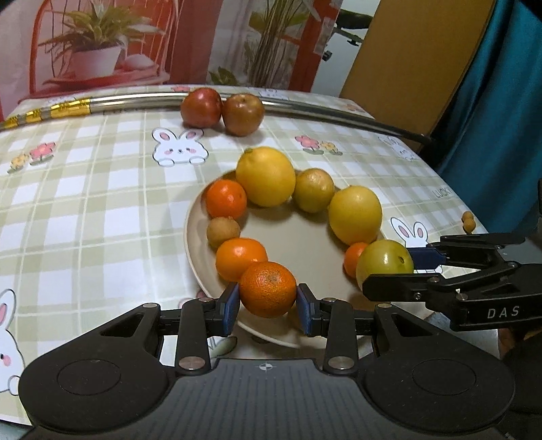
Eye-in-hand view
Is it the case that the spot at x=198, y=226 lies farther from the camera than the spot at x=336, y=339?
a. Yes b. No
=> a
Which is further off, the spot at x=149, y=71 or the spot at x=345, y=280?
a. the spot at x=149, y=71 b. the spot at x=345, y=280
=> a
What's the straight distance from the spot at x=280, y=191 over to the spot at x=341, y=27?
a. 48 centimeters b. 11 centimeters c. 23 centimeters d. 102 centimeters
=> d
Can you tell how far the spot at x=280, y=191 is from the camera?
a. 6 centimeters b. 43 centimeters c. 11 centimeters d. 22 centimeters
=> d
